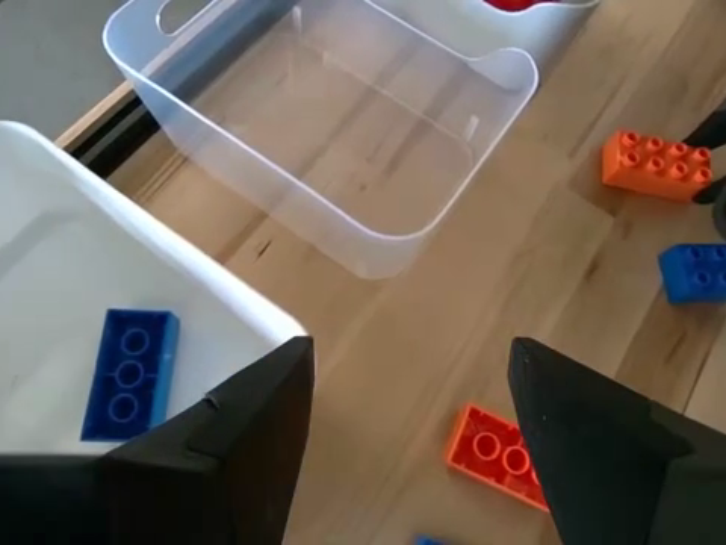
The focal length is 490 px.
<question>In this image, would the orange block located at (655, 167) be right or left of the red block located at (487, 454)?</question>
<answer>right</answer>
<question>Would the gripper's fingertips pass the orange block located at (655, 167) on a forward move of 450 mm? Answer yes or no.</question>
<answer>Yes.</answer>
<question>With the gripper fixed, is moving the blue block located at (138, 341) to the right what it would take to align them? Answer yes or no.</question>
<answer>Yes.</answer>
<question>Can you tell me whether moving the gripper 46 mm forward would bring its fingertips beyond the red block located at (487, 454)? Answer yes or no.</question>
<answer>No.</answer>
